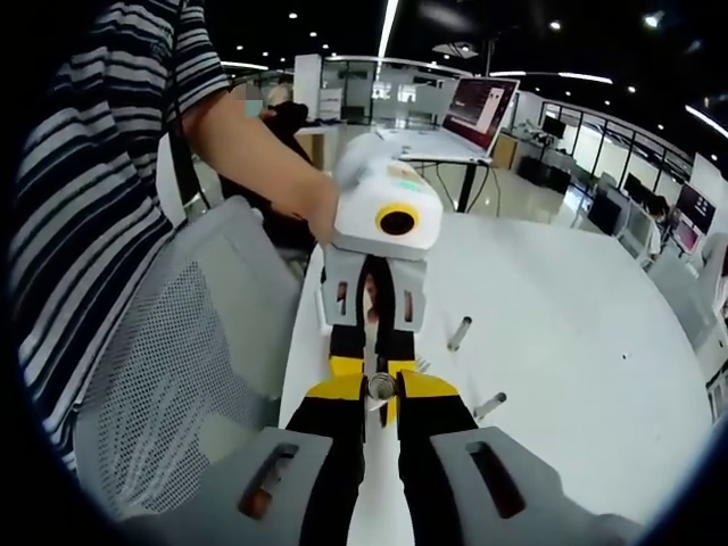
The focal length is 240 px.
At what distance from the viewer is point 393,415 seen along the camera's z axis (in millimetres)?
140

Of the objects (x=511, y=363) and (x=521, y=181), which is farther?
(x=521, y=181)

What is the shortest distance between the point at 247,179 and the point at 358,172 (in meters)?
0.154

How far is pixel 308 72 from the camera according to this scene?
3675 mm

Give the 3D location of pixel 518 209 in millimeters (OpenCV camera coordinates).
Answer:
(1982, -818, 2825)

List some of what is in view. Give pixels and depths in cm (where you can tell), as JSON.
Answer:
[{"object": "spring", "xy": [381, 388], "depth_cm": 11.4}, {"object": "grey mesh chair", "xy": [172, 342]}]

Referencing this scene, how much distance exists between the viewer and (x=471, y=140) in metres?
0.587

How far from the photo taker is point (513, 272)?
16.93 inches

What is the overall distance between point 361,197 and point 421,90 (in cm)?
552.0

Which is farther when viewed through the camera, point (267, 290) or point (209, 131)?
point (267, 290)

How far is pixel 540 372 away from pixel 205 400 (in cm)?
41.3

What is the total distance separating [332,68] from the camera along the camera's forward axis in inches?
146.64

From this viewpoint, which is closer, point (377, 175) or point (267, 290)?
point (377, 175)

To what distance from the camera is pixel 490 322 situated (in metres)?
0.331

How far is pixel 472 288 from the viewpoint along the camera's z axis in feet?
1.273

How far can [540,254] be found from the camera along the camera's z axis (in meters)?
0.495

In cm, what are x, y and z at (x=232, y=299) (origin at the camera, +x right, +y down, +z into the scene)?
(-15.7, 3.4, 23.3)

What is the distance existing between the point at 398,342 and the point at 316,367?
0.479 feet
